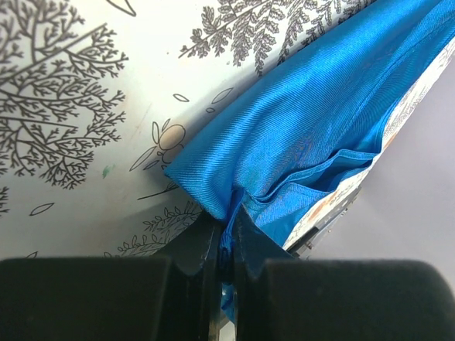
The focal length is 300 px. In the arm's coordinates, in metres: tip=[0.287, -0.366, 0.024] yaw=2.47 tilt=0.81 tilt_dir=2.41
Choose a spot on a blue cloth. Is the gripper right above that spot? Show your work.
Blue cloth: at (305, 130)
Where the gripper would land: (219, 198)
Gap right in the picture ~ 0.050 m
Gap up in the picture ~ 0.019 m
Picture right, in the arm's axes = (cos(yaw), sin(yaw)) = (cos(2.47), sin(2.47)) = (-0.783, 0.622)
Picture up, in the arm's axes = (-sin(yaw), cos(yaw)) = (-0.622, -0.783)
Move = gap right * picture right + gap up * picture up = 0.050 * (-0.783, 0.622) + 0.019 * (-0.622, -0.783) = (-0.051, 0.016) m
New position = tip + move = (0.287, -0.366) + (-0.051, 0.016) = (0.236, -0.350) m
Distance to move = sqrt((-0.051)**2 + 0.016**2) = 0.053 m
Lined up (within 0.02 m)? 0.053 >= 0.02, so no
